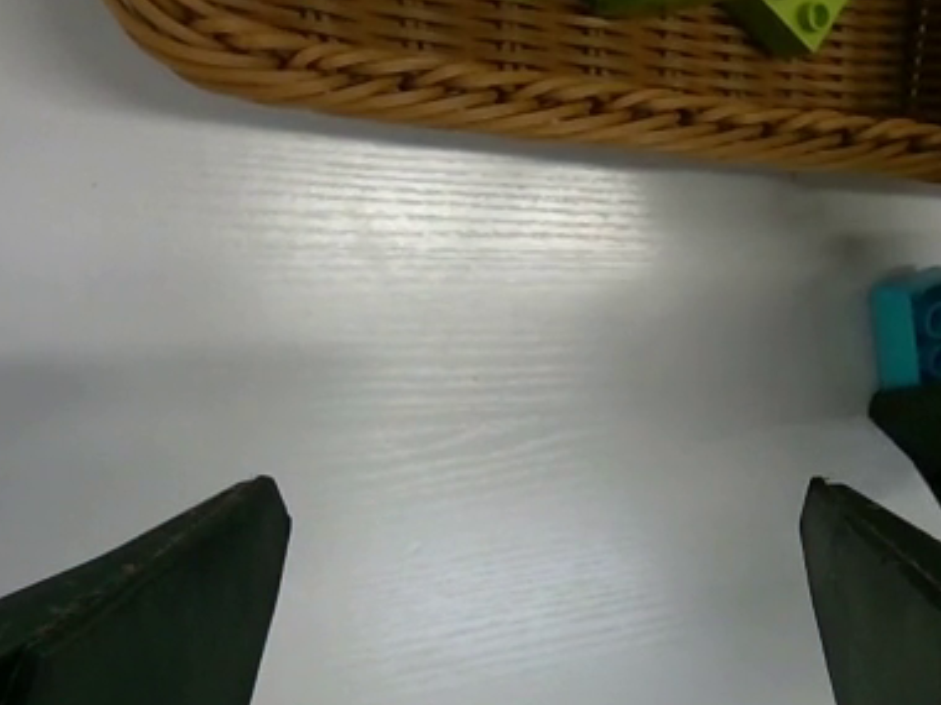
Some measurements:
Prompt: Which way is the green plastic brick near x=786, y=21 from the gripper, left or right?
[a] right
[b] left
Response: a

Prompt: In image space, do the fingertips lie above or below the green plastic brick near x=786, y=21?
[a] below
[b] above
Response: a

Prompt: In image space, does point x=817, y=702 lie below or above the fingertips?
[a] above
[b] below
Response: b

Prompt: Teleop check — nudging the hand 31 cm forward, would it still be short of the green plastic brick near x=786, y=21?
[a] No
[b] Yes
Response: a

